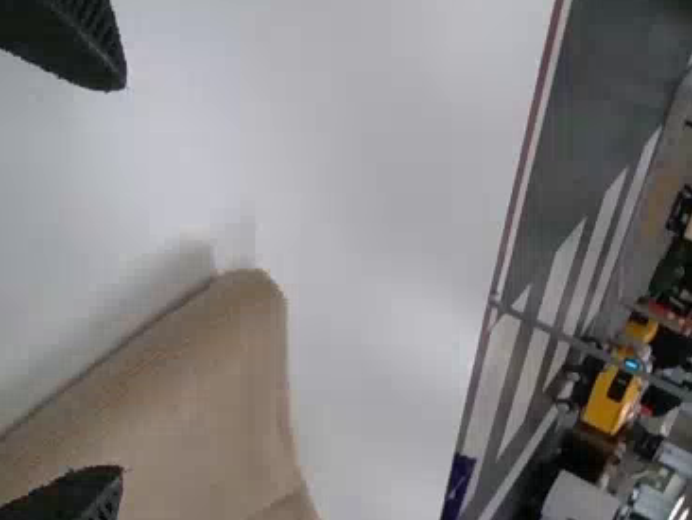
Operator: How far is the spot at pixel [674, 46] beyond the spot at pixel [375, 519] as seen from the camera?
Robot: The range offset of the spot at pixel [674, 46] beyond the spot at pixel [375, 519] is 14.7 feet.
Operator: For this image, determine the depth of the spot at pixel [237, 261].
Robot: From where the picture was taken, the spot at pixel [237, 261] is about 1.2 feet away.
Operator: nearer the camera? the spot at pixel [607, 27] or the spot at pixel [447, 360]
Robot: Between the spot at pixel [607, 27] and the spot at pixel [447, 360], the one more in the foreground is the spot at pixel [447, 360].
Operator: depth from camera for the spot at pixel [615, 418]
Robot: The camera's distance to the spot at pixel [615, 418] comes out to 24.2 feet.
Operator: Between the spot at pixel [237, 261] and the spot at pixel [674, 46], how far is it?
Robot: The vector from the spot at pixel [674, 46] to the spot at pixel [237, 261] has a length of 18.5 feet.
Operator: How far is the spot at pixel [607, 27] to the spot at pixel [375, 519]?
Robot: The distance from the spot at pixel [607, 27] to the spot at pixel [375, 519] is 11.7 feet.
